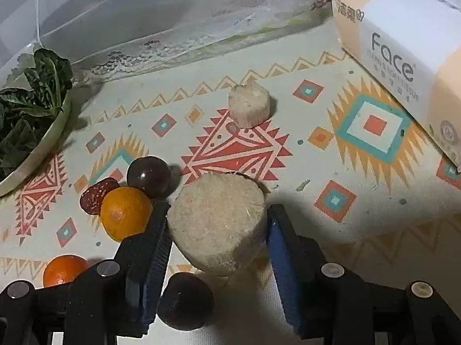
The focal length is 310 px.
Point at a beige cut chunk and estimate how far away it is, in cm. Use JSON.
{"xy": [217, 216], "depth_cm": 10.9}
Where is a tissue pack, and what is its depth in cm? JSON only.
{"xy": [439, 38], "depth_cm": 11.9}
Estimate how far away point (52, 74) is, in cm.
27.3
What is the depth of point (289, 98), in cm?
21.3
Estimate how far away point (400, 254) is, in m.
0.118
